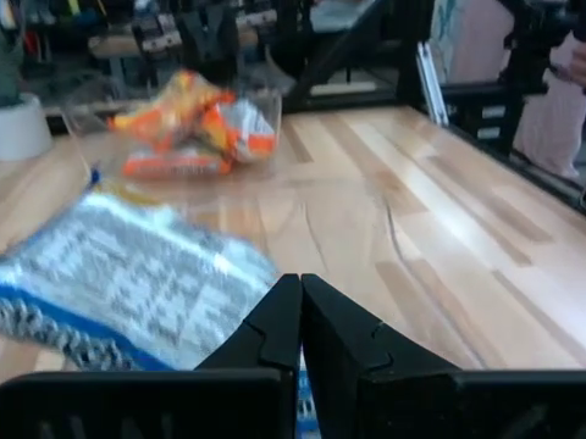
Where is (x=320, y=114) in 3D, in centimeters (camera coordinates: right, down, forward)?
(5.0, -19.9, 75.4)

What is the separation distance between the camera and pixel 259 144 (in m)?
0.490

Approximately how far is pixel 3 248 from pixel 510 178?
22.83 inches

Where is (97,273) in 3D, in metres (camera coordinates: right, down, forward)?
(-0.081, 0.022, 0.156)

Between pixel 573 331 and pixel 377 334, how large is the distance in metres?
0.296

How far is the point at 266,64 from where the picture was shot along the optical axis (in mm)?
530

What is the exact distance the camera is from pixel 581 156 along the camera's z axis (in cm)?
327.1

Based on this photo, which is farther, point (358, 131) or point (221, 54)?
point (358, 131)

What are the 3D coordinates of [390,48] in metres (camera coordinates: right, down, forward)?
(0.176, -0.315, 0.744)

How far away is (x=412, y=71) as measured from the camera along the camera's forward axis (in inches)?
29.33

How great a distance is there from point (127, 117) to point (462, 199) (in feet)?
1.358

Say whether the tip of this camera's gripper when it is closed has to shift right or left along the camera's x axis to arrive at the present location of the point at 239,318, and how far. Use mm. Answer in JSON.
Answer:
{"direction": "left", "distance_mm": 25}

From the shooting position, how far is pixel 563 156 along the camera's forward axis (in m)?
3.000

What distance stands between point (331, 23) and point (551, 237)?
501 mm

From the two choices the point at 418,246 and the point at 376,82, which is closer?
the point at 418,246

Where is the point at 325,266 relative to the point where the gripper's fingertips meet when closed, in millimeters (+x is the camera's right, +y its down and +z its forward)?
(27, 22, 247)

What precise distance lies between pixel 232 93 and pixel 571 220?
40.1 centimetres

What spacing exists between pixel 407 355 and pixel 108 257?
0.450ft

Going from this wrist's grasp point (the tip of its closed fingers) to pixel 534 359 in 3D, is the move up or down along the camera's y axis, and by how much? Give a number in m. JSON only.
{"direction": "down", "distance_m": 0.073}

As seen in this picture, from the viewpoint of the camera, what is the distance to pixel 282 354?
0.063 metres

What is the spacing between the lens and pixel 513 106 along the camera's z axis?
0.823 metres

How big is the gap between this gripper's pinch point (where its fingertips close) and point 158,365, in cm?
7.4

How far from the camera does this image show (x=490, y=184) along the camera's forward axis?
492 mm

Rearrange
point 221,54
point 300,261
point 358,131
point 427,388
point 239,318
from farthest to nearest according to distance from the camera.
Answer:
1. point 358,131
2. point 221,54
3. point 300,261
4. point 239,318
5. point 427,388

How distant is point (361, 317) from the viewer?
0.257ft

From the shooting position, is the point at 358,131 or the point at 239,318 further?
the point at 358,131

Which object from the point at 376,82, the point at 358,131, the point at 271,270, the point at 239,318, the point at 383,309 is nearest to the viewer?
the point at 239,318
